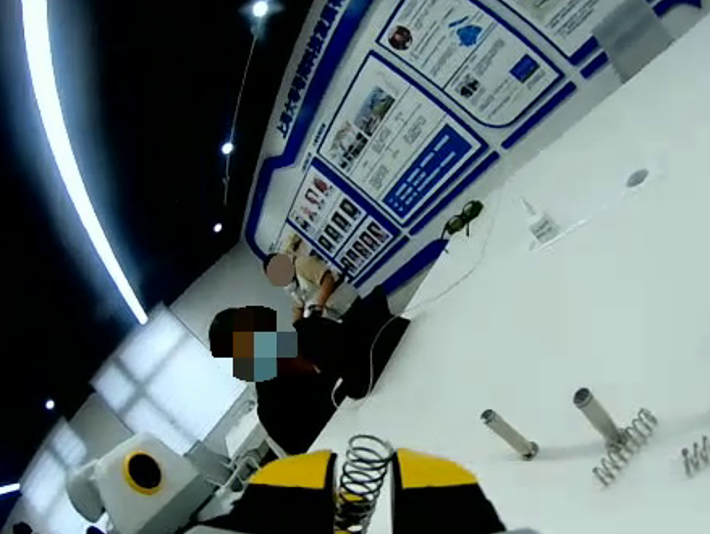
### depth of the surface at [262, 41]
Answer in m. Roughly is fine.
2.4

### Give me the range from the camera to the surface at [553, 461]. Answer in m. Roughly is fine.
0.2

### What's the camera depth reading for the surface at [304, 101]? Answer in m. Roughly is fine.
2.7

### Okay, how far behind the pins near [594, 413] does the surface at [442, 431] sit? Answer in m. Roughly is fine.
0.2

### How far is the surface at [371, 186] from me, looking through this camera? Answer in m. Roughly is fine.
2.9

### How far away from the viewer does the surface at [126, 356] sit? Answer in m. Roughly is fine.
3.8

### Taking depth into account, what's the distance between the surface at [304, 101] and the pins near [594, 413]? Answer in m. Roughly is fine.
3.0

